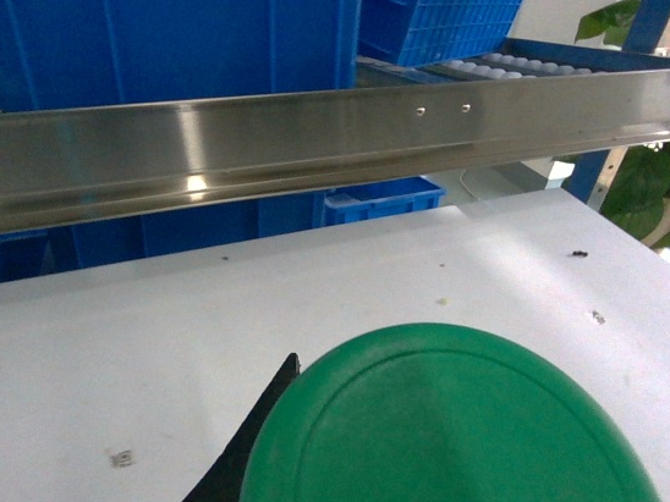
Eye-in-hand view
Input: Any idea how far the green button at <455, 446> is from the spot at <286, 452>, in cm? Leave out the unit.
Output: 2.6
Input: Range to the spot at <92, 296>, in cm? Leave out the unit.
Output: 47.2
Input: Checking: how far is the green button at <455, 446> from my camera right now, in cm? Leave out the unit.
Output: 7.6
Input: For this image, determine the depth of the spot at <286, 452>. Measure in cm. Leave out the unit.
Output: 7.6
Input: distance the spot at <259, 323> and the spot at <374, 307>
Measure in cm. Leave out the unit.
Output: 11.5
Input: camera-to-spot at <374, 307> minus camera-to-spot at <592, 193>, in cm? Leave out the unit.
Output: -43.2
